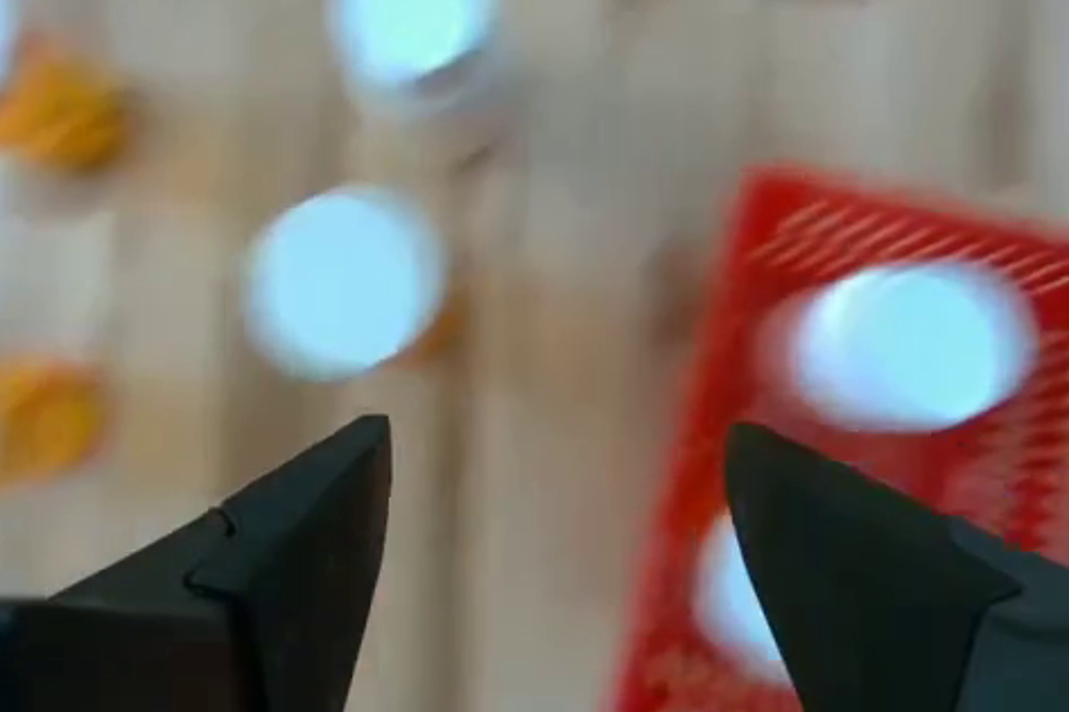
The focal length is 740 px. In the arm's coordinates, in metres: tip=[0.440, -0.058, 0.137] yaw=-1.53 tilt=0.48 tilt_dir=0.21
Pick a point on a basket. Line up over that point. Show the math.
Basket: at (1047, 471)
Where the gripper would land: (571, 438)
Offset right in the picture: about 0.141 m
Offset up in the picture: about -0.010 m
Picture right, in the arm's axes = (cos(yaw), sin(yaw)) = (cos(-1.53), sin(-1.53)) = (0.041, -0.999)
Picture up, in the arm's axes = (-sin(yaw), cos(yaw)) = (0.999, 0.041)
Move = offset right * picture right + offset up * picture up = 0.141 * (0.041, -0.999) + (-0.010) * (0.999, 0.041) = (-0.004, -0.141) m
Target = tip + move = (0.440, -0.058) + (-0.004, -0.141) = (0.436, -0.199) m
Length of the move = sqrt((-0.004)^2 + (-0.141)^2) = 0.141 m
Already lined up (within 0.02 m)? 0.141 >= 0.02, so no
